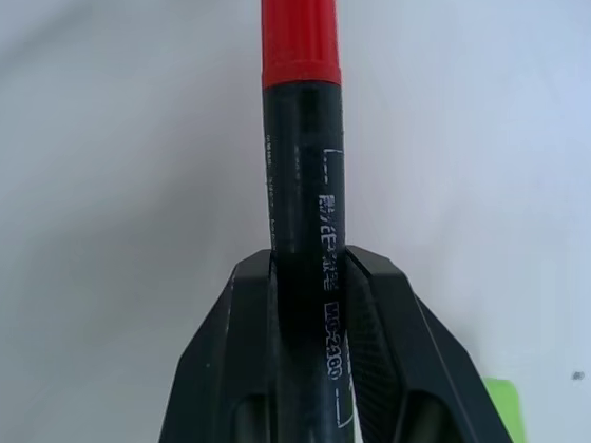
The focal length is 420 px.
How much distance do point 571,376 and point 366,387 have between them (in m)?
0.12

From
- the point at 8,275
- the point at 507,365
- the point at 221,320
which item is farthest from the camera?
the point at 507,365

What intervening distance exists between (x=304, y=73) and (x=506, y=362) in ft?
0.40

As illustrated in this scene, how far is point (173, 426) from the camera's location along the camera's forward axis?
0.06 meters

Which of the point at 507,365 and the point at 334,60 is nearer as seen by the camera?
the point at 334,60

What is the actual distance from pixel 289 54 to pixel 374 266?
4.5 cm

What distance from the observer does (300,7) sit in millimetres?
83

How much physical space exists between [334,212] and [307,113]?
2.1 centimetres

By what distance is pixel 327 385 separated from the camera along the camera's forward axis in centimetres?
8.8

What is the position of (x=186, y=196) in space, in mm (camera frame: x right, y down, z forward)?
(-29, -6, 109)

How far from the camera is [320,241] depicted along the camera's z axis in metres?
0.09

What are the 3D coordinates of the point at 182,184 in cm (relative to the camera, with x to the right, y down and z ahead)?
(-3.0, -1.0, 11.0)

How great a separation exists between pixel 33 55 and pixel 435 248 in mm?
135

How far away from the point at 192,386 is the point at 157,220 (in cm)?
5.6

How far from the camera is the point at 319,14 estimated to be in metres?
0.08

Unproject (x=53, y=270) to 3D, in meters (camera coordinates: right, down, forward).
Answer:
(-0.056, 0.011, 0.095)

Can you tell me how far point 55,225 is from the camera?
0.325 feet

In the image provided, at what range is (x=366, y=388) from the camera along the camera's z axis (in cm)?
7.3

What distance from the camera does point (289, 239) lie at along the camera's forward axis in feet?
0.28

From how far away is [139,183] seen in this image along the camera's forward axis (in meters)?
0.11

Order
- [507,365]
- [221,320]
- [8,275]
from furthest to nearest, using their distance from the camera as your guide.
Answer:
1. [507,365]
2. [8,275]
3. [221,320]

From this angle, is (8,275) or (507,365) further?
(507,365)
